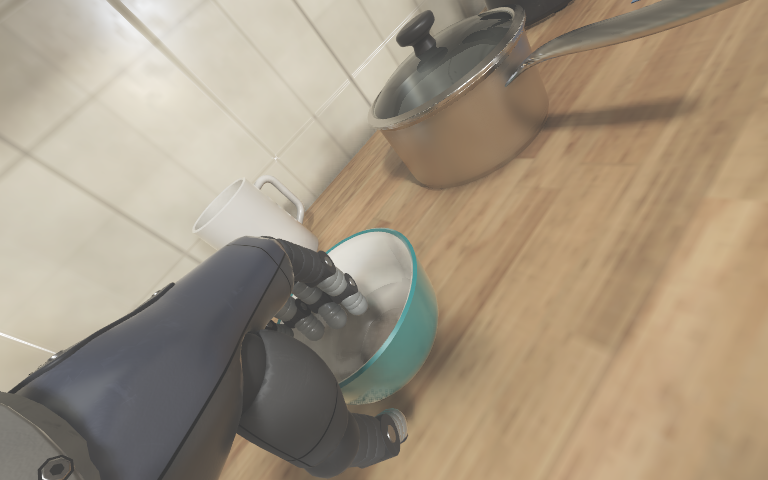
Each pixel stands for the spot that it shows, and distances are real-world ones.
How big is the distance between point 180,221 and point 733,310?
572 millimetres

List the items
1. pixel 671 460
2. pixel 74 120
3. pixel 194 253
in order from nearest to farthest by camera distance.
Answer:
pixel 671 460, pixel 74 120, pixel 194 253

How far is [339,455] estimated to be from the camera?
105 mm

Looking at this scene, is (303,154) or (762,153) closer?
(762,153)

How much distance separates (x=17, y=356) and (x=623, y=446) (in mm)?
639

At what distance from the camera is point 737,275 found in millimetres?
160

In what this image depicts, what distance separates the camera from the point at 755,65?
226 mm

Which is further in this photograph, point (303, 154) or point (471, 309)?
point (303, 154)

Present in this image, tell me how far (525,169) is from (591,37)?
0.111 m

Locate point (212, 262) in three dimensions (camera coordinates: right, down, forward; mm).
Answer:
(-58, 8, 109)

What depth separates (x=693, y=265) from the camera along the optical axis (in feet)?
0.571

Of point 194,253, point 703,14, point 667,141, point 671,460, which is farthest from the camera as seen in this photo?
point 194,253

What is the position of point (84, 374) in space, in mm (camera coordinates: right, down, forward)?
(-57, 26, 61)

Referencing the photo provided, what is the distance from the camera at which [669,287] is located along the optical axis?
0.572 feet

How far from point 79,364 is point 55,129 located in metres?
0.490

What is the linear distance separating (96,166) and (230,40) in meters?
0.248

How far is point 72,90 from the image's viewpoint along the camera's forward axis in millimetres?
385

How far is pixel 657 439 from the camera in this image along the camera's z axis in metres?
0.142

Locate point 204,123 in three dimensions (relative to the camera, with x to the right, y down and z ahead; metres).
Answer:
(-0.261, -0.169, 0.464)

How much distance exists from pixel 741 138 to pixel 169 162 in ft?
1.922

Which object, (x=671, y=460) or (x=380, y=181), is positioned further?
(x=380, y=181)

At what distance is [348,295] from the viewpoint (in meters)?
0.196

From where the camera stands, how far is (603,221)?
0.725 feet
